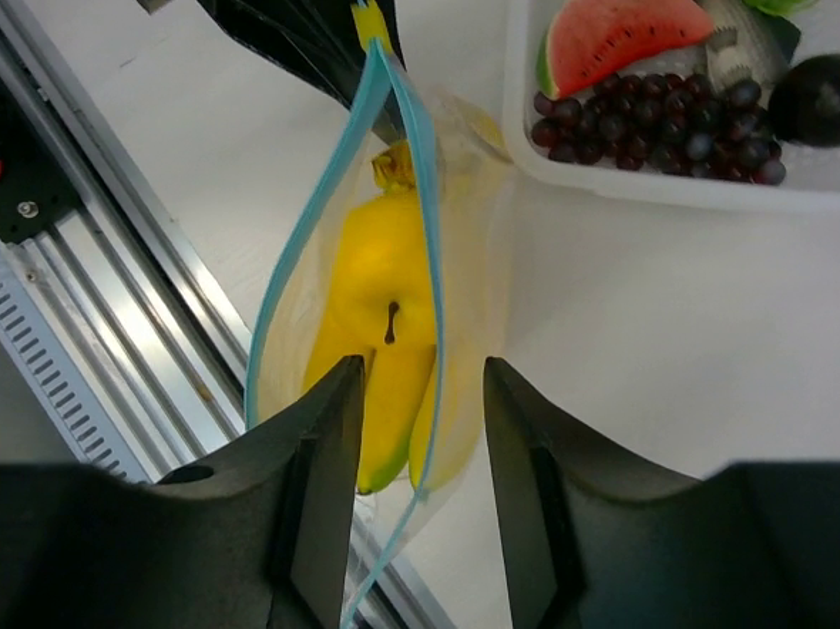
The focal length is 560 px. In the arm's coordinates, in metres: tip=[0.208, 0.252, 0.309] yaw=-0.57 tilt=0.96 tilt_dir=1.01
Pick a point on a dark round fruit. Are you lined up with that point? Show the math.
Dark round fruit: at (743, 94)
Going straight down, the gripper lands at: (433, 351)
Gap right in the image ≈ 0.216 m
Gap up in the image ≈ 0.175 m
Image right, in the arm's axes = (cos(yaw), sin(yaw)) = (cos(-0.57), sin(-0.57)) = (0.842, -0.540)
Image up, in the arm's axes = (-sin(yaw), cos(yaw)) = (0.540, 0.842)
Move = gap right × image right + gap up × image up = 0.216 × (0.842, -0.540) + 0.175 × (0.540, 0.842) = (0.276, 0.031) m
Target = tip + move = (0.208, 0.252) + (0.276, 0.031) = (0.484, 0.283) m
Distance to move = √(0.276² + 0.031²) = 0.278 m
Lined up (within 0.02 m)? 0.278 ≥ 0.02, so no
